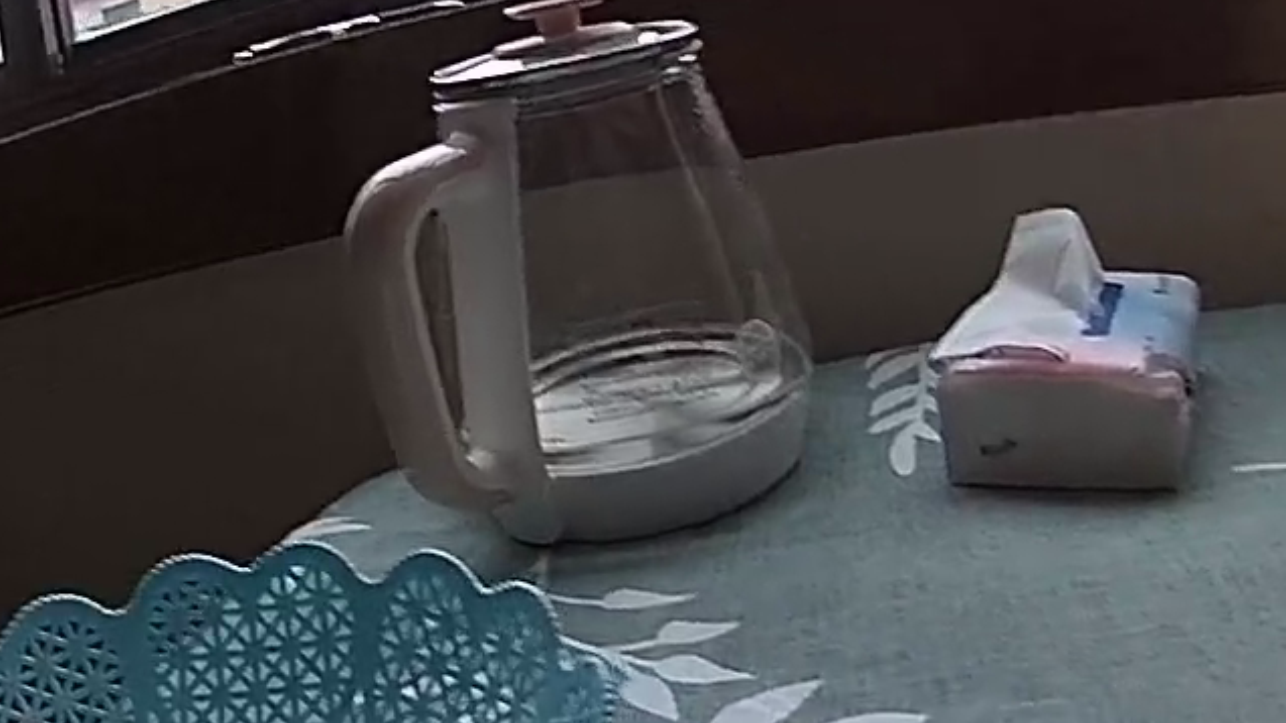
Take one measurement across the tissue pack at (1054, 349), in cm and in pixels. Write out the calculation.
True span: about 9.8 cm
Endpoints: (936, 345), (1190, 354)
Apparent span = sqrt((1190 - 936)^2 + (354 - 345)^2) = 254 px
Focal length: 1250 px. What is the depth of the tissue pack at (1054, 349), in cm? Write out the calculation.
Depth = focal length * true span / apparent span = 1250 * 9.8 / 254 = 48.2 cm
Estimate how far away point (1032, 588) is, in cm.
37.3
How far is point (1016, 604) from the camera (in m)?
0.364
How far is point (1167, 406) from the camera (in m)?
0.427
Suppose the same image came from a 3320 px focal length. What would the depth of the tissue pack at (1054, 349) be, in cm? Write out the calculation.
Depth = focal length * true span / apparent span = 3320 * 9.8 / 254 = 128.1 cm
